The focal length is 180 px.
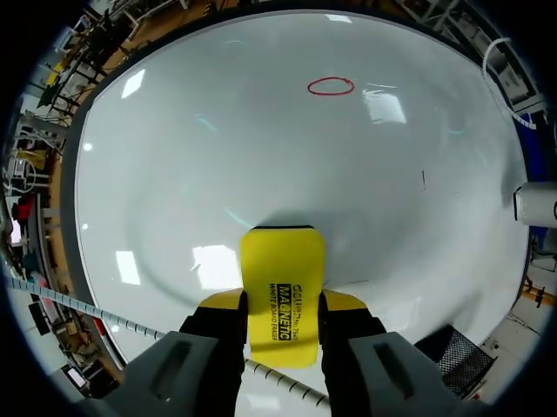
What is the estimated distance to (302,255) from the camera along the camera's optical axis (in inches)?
3.73

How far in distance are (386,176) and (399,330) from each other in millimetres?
148

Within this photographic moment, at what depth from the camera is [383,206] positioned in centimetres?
12.5

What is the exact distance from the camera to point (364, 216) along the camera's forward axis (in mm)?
126

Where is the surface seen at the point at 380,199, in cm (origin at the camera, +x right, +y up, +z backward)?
(7.4, 1.0, -12.5)

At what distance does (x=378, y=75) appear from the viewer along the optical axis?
4.77 inches

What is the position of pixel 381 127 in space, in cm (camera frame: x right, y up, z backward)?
(8.1, 7.0, -12.3)

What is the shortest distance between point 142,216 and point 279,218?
5.14 inches

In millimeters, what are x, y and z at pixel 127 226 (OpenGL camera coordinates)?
(-159, -14, -137)

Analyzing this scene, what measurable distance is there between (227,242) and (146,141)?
0.133 meters

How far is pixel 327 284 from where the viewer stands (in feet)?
0.420

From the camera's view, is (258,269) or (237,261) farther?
(237,261)

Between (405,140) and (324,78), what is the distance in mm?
87

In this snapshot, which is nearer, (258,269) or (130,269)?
(258,269)

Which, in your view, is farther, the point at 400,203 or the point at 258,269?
the point at 400,203

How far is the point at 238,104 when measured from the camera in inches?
5.10

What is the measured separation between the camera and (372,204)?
0.411 feet

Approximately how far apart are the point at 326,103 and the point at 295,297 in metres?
0.141

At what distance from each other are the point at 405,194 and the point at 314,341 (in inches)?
5.02

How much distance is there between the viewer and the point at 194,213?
0.436 ft

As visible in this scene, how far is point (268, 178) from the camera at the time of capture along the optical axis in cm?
12.9
